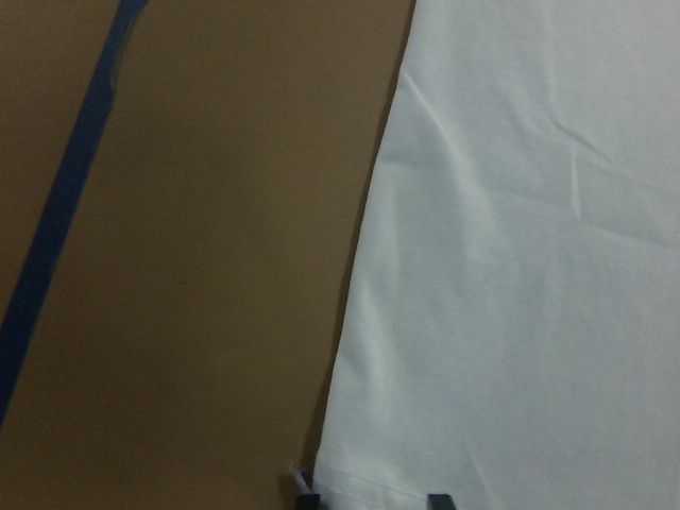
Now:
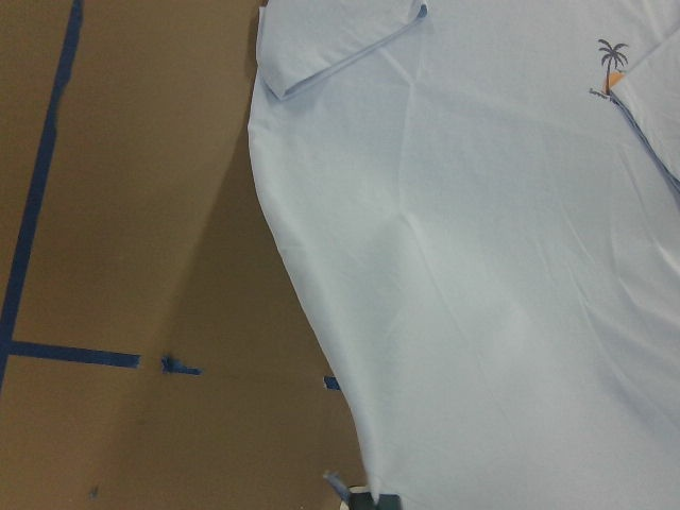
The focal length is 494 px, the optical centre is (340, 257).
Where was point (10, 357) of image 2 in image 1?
out of view
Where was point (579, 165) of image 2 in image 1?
out of view
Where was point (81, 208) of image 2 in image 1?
[141, 242]
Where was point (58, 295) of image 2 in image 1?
[75, 433]
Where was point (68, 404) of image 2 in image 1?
out of view
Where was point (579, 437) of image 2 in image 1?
out of view
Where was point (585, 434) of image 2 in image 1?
out of view
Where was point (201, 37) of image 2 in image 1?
out of view
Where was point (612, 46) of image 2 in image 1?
out of view
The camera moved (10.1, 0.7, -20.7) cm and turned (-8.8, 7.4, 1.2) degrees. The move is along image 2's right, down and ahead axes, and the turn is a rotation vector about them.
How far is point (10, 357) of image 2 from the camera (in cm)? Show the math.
Match in image 1: out of view, so can't triangulate
Estimated depth: about 34.8 cm
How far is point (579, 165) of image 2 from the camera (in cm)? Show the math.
Match in image 1: out of view, so can't triangulate
Estimated depth: about 49.9 cm
